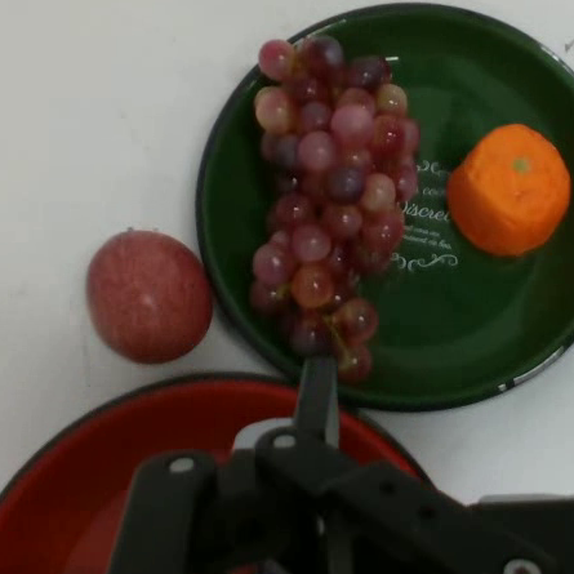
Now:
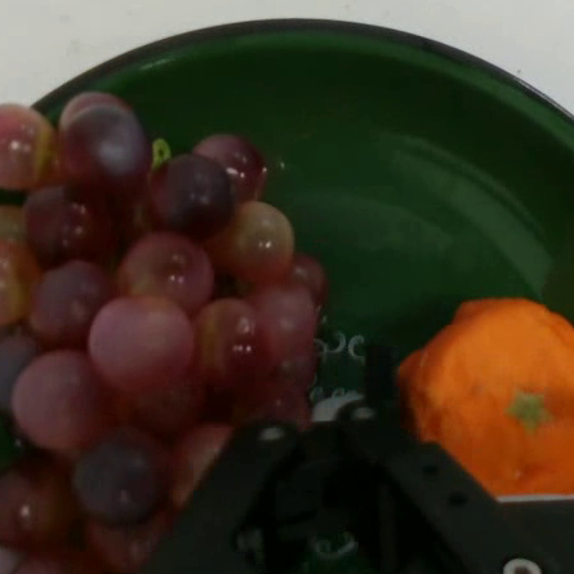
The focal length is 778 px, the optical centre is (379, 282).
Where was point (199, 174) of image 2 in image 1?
[368, 66]
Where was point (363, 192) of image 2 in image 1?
[436, 91]
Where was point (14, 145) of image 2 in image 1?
[281, 57]
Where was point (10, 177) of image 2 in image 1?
[278, 72]
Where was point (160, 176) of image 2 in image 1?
[350, 66]
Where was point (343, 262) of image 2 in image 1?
[427, 127]
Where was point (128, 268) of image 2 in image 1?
[341, 102]
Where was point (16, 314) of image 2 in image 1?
[290, 125]
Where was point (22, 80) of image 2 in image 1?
[258, 42]
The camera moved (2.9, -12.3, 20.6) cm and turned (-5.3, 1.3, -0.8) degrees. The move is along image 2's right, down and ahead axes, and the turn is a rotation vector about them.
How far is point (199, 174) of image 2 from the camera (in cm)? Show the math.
In image 1: (368, 66)
Lens distortion: small
Without the rotation = (368, 66) rotated by (5.3, -1.3, 0.8) degrees = (353, -14)
Disparity in y = -14 − 174 = -188 px
Pixels from centre = -14 − 282 = -296 px
Depth = (focal length × move down − pixels from centre × move ahead) ÷ disparity = (778 × (-12.3) − (-296) × 20.6) ÷ (-188) = (-9569.4 − (-6097.6)) ÷ (-188) = -3471.8 ÷ (-188) = 18.5 cm
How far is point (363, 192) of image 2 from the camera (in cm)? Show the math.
In image 1: (436, 91)
Lens distortion: small
Without the rotation = (436, 91) rotated by (5.3, -1.3, 0.8) degrees = (423, 14)
Disparity in y = 14 − 192 = -178 px
Pixels from centre = 14 − 282 = -268 px
Depth = (focal length × move down − pixels from centre × move ahead) ÷ disparity = (778 × (-12.3) − (-268) × 20.6) ÷ (-178) = (-9569.4 − (-5520.8)) ÷ (-178) = -4048.6 ÷ (-178) = 22.7 cm
